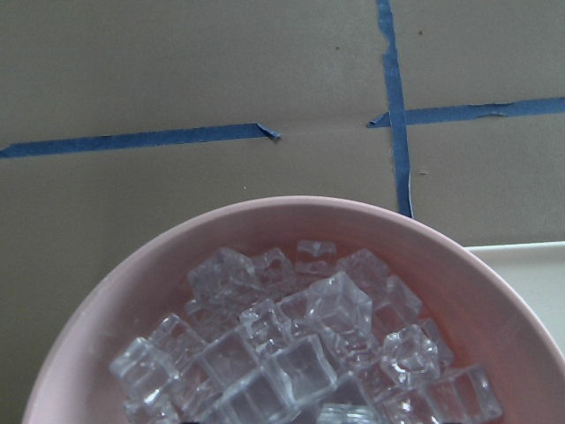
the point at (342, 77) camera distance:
27 cm
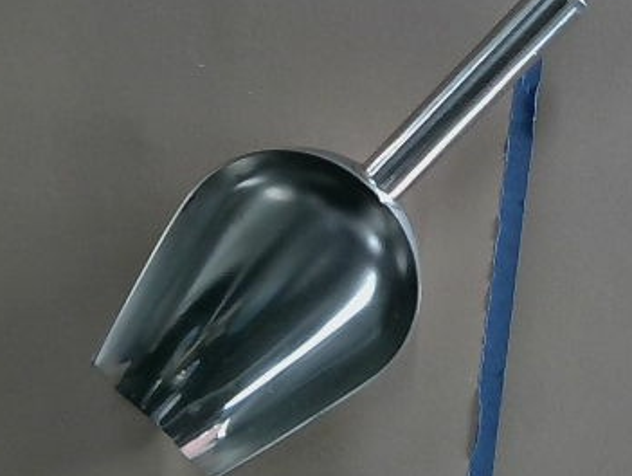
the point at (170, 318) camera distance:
33 cm
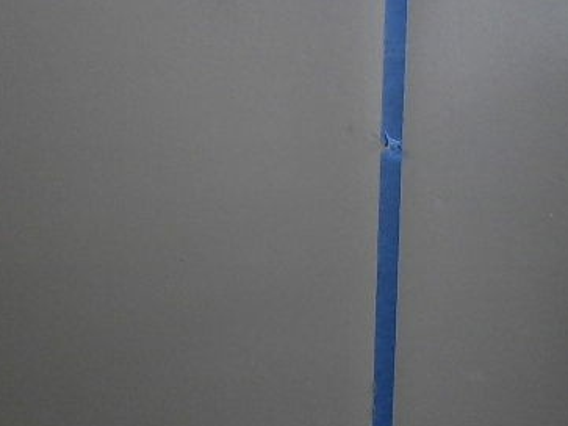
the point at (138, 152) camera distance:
33 cm
